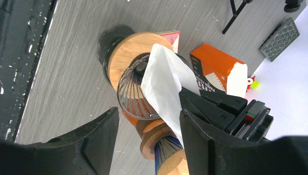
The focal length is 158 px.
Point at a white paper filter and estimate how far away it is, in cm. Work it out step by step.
Location: (163, 76)
Opposite edges: (152, 107), (194, 74)
Apparent size = sqrt((194 - 152)**2 + (107 - 74)**2) = 53 px
Actual size ~ 6.7 cm
Distance = focal length * actual size / apparent size = 158 * 6.7 / 53 = 20.0 cm
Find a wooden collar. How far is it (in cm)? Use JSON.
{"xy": [121, 54], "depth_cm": 23.1}
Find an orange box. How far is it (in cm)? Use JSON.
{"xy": [212, 67], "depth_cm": 36.4}
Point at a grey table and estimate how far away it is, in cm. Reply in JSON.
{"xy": [65, 73], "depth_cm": 29.9}
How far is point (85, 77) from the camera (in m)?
0.324
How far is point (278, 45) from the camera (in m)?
0.584
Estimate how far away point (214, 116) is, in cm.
14.4
